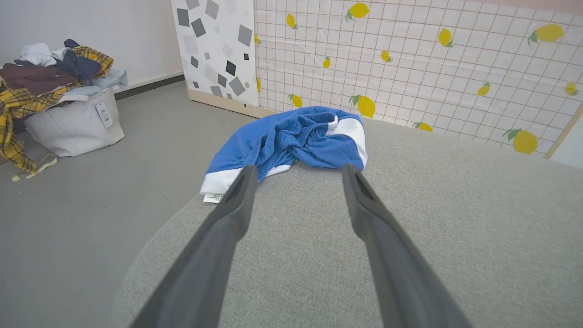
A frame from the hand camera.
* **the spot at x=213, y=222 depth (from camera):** 77 mm
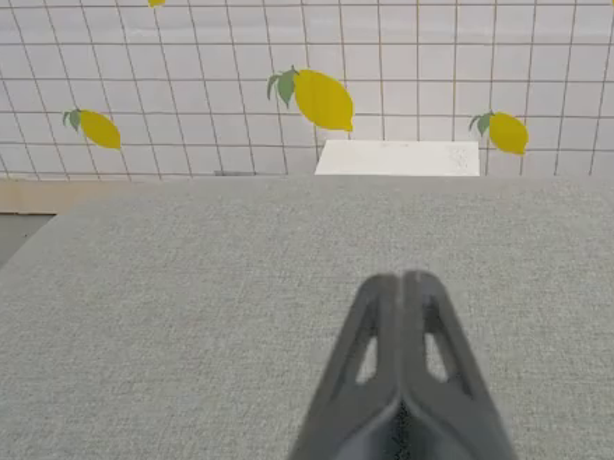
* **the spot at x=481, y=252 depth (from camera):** 357 mm
